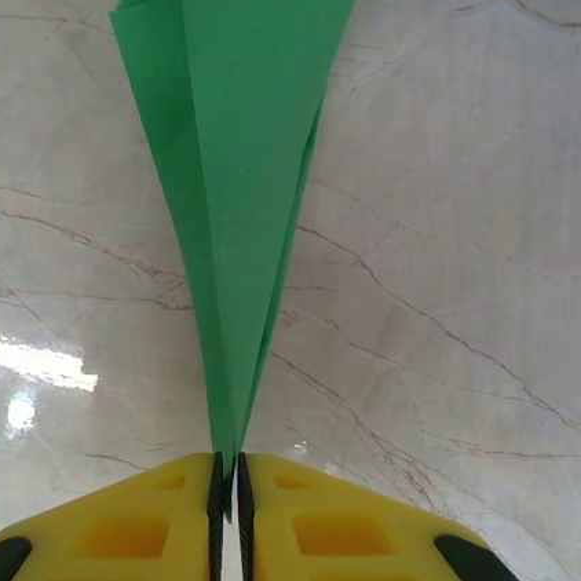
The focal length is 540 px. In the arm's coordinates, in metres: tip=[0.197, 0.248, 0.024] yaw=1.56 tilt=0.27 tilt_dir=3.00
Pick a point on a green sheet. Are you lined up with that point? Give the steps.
Green sheet: at (230, 30)
Where the gripper would land: (229, 470)
Offset right in the picture ≈ 0.001 m
Offset up in the picture ≈ 0.074 m
Picture right, in the arm's axes = (cos(yaw), sin(yaw)) = (cos(1.56), sin(1.56)) = (0.011, 1.000)
Picture up, in the arm's axes = (-sin(yaw), cos(yaw)) = (-1.000, 0.011)
Move = offset right · picture right + offset up · picture up = 0.001 · (0.011, 1.000) + 0.074 · (-1.000, 0.011) = (-0.074, 0.002) m
New position = tip + move = (0.197, 0.248) + (-0.074, 0.002) = (0.123, 0.250) m
Length of the move = √((-0.074)² + 0.002²) = 0.074 m
Lined up (within 0.02 m)? 0.074 ≥ 0.02, so no
